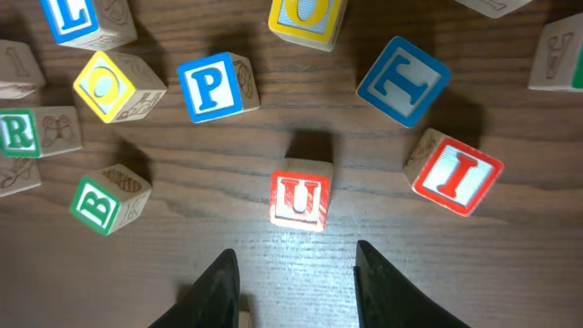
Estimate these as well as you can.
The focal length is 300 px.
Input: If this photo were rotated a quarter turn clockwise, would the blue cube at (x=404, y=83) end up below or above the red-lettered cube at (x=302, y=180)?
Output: Below
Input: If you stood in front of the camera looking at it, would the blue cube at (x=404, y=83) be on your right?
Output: No
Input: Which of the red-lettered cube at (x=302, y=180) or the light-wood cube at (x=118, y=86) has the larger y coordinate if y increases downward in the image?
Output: The red-lettered cube
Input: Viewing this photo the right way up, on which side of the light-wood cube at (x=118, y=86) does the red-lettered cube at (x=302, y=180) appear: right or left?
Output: Right
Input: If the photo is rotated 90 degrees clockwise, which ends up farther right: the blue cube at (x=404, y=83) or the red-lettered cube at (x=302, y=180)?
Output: The blue cube
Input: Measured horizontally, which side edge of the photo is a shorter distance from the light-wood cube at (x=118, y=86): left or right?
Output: Left
